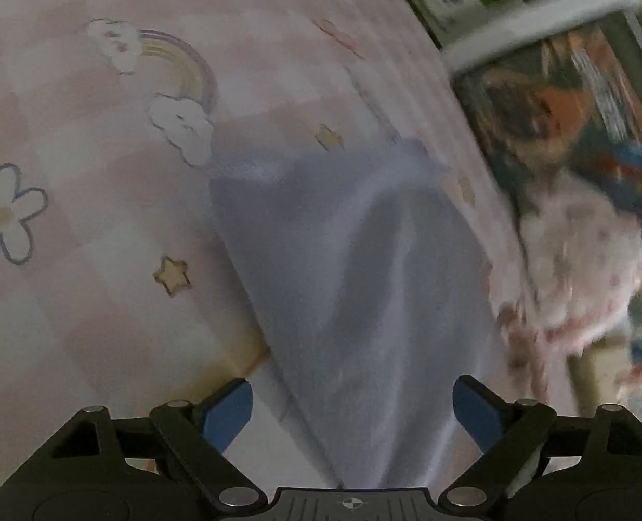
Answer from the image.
the surface at (202,13) depth from viewpoint ... 197 millimetres
the surface at (39,409) z-depth ... 100 millimetres
camera depth of the surface at (536,35) ... 385 millimetres
